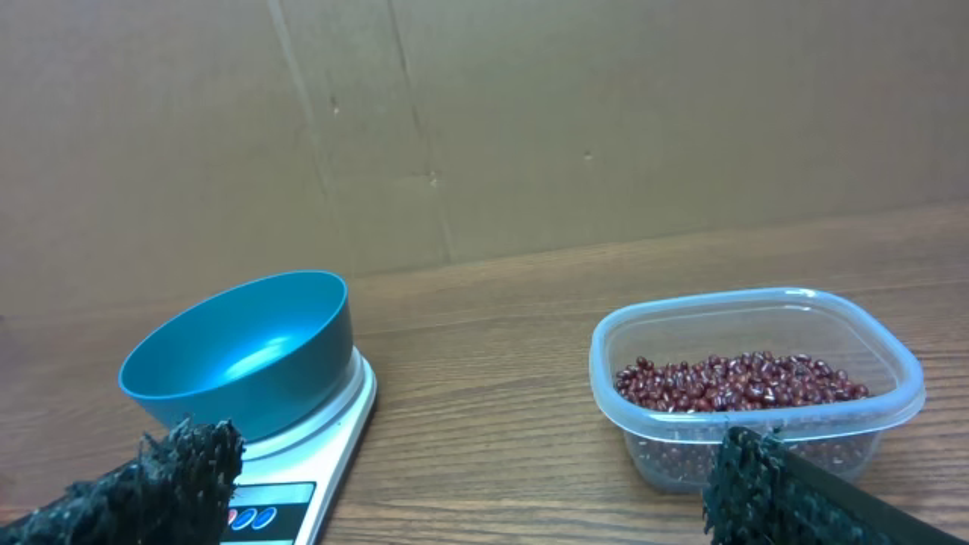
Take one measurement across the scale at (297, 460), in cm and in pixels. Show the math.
Physical size ≈ 6.1 cm
Edge pixels: (268, 437), (345, 471)
Size in the image = √((345 - 268)² + (471 - 437)²) = 84 px
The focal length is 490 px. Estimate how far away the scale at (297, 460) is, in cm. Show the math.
Distance = focal length × physical size / size in the image = 490 × 6.1 / 84 = 35.6 cm
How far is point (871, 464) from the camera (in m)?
0.275
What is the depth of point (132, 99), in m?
0.623
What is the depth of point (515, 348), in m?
0.451
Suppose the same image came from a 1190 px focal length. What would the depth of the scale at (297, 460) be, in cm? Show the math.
Distance = focal length × physical size / size in the image = 1190 × 6.1 / 84 = 86.4 cm
